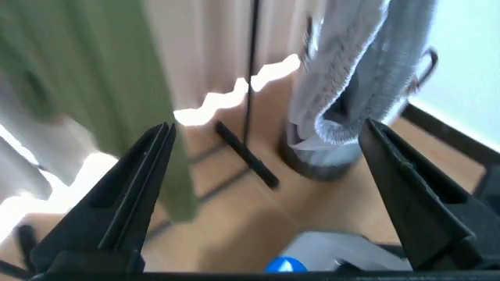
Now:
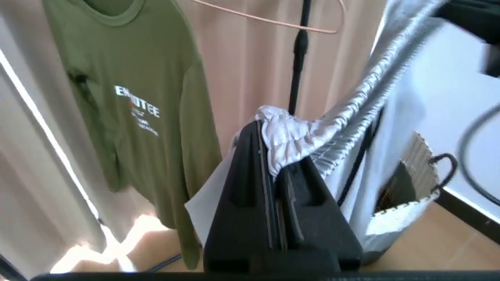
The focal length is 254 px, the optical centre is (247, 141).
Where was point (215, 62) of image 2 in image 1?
out of view
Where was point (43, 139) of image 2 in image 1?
out of view
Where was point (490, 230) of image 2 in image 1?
[446, 134]
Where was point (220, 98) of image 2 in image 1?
out of view
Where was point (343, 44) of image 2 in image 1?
out of view
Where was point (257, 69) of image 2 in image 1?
out of view
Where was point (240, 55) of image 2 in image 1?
out of view
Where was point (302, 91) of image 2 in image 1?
out of view
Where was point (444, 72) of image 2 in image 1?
out of view
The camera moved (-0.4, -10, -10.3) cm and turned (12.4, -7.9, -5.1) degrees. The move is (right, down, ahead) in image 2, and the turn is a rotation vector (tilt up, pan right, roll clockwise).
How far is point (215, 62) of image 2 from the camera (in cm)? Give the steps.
Match in image 1: out of view, so can't triangulate
Depth by eye ≈ 73.8 cm
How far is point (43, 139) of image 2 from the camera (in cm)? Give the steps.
Match in image 1: out of view, so can't triangulate
Depth by eye ≈ 58.7 cm
